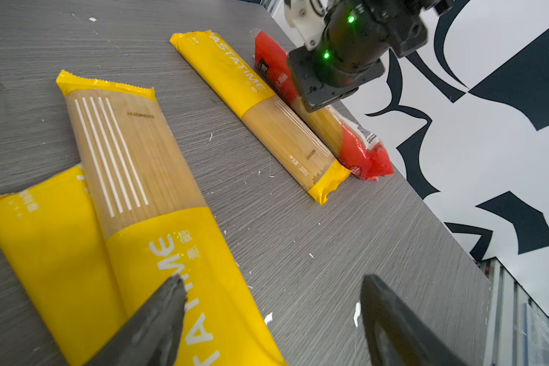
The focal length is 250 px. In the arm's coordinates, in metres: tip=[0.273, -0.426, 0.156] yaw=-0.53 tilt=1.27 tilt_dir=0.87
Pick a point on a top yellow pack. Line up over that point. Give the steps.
Top yellow pack: at (288, 137)
Going straight down, the gripper lands at: (198, 335)
Gap right in the picture ≈ 0.087 m
Gap up in the picture ≈ 0.217 m
Picture right, in the arm's axes = (cos(yaw), sin(yaw)) = (cos(-0.53), sin(-0.53)) = (0.863, -0.506)
Picture up, in the arm's axes = (-sin(yaw), cos(yaw)) = (0.506, 0.863)
Move = gap right × picture right + gap up × picture up = 0.087 × (0.863, -0.506) + 0.217 × (0.506, 0.863) = (0.185, 0.143) m
New position = tip + move = (0.273, -0.426) + (0.185, 0.143) = (0.458, -0.283) m
Distance to move = √(0.185² + 0.143²) = 0.234 m
Lined up already (within 0.02 m)? 0.234 ≥ 0.02, so no
